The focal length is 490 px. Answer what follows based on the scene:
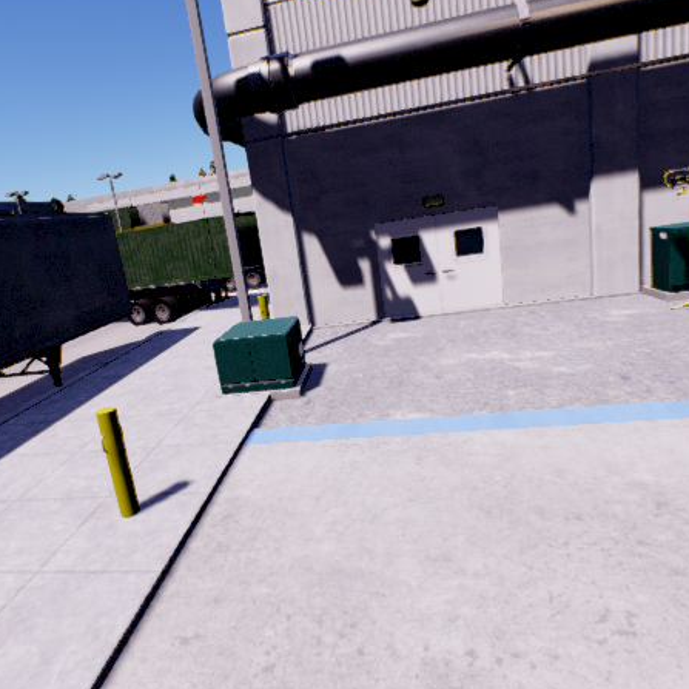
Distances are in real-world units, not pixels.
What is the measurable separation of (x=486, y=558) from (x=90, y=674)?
307cm

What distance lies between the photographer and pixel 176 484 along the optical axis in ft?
18.6

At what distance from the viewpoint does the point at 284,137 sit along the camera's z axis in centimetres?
1228

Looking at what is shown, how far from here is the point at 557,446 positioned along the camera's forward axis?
5.89 metres

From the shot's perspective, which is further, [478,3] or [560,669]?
[478,3]

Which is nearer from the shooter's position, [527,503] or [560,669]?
[560,669]

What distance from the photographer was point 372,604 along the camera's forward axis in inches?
151

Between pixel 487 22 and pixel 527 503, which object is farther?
pixel 487 22

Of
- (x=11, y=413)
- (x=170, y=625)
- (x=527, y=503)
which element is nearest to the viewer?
(x=170, y=625)

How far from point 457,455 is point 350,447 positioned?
1.29 m

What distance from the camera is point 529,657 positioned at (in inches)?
132

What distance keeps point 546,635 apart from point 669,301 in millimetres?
10296

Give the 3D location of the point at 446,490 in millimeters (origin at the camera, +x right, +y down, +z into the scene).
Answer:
(994, 1472, 5232)

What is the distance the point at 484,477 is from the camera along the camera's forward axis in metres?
5.42

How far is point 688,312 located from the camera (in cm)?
1062

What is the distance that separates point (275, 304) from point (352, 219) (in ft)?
9.95

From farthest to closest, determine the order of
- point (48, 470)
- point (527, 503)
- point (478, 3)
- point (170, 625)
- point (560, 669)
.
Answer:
point (478, 3), point (48, 470), point (527, 503), point (170, 625), point (560, 669)

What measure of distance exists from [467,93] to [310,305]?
6403mm

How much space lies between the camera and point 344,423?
7.23m

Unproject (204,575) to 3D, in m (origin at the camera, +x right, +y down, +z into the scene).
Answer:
(-1.25, 2.02, 4.29)

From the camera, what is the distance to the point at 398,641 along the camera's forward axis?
352cm

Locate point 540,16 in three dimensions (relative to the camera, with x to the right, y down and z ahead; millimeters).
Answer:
(3778, -6475, 9949)

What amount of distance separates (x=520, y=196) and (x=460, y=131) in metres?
2.13
